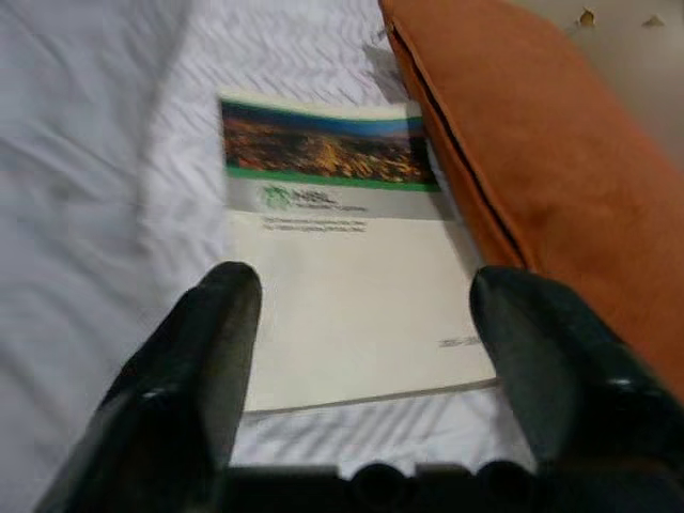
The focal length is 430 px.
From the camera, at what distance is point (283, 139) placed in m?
0.365

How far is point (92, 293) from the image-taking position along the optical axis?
237 millimetres

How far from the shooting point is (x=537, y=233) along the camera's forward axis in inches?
11.30

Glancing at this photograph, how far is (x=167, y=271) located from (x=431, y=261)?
193 mm

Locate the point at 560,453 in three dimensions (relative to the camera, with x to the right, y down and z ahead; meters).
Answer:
(0.037, 0.034, 0.073)

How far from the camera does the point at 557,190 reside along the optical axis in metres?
0.292

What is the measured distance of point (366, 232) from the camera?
1.106ft

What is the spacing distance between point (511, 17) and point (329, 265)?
0.329 m

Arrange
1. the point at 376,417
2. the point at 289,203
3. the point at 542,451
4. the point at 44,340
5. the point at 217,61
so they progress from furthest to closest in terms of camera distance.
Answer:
1. the point at 217,61
2. the point at 289,203
3. the point at 376,417
4. the point at 44,340
5. the point at 542,451

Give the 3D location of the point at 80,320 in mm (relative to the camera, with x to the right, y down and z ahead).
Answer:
(-137, 36, 228)

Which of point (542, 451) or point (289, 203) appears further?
point (289, 203)

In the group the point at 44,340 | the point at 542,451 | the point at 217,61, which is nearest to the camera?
the point at 542,451

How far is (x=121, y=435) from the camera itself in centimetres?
5.9

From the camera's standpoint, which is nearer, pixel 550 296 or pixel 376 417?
pixel 550 296

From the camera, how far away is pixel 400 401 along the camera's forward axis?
27.4 cm

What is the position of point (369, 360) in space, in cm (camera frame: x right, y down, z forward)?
(1.8, 6.9, 27.6)

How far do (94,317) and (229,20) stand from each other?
347 mm

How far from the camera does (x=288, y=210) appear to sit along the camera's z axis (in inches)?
12.73

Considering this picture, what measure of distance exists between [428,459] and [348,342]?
0.282ft

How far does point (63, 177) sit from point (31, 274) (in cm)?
5.5

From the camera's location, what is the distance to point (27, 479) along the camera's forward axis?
0.191 meters

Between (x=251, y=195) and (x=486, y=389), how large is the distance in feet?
0.709

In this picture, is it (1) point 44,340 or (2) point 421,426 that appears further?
(2) point 421,426
